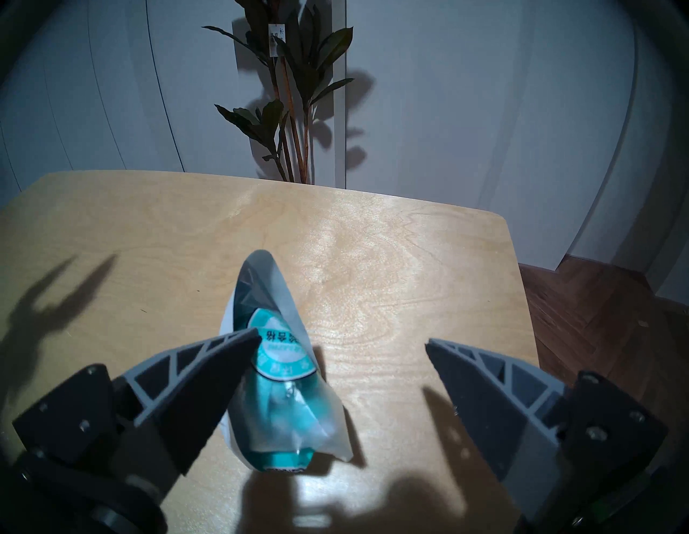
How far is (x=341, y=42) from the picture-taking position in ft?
2.98

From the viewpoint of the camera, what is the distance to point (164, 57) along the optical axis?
1327mm

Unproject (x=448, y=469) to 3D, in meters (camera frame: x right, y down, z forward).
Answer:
(0.060, 0.113, 0.129)

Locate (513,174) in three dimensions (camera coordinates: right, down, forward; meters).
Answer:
(0.787, -0.424, 1.107)

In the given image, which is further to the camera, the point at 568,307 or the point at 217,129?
the point at 217,129

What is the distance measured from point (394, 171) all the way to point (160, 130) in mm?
1611

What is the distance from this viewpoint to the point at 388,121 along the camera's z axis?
1.30 metres

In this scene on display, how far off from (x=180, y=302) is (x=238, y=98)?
5.355ft

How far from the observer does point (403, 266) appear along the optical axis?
0.822 feet

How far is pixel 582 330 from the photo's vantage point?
1.02m

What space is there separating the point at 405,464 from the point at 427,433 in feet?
0.07

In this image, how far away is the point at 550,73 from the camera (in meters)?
0.80

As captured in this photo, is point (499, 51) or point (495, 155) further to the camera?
point (495, 155)

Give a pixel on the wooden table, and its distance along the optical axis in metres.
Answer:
[373,261], 0.257 metres

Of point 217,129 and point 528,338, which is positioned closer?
point 528,338

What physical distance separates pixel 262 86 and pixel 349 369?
4.698 feet

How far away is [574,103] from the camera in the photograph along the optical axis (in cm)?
83.0

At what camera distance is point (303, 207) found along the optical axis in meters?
0.33
